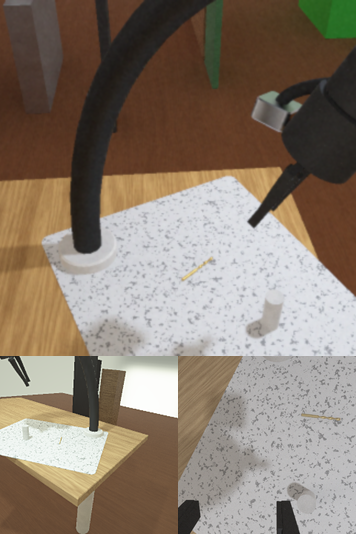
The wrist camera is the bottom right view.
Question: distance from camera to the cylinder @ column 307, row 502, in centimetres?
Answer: 22.7 cm

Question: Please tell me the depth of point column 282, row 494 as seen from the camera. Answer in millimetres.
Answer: 293 mm

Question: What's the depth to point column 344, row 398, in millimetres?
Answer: 289 mm

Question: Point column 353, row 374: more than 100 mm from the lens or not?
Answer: Yes

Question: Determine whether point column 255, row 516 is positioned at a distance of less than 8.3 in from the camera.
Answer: No

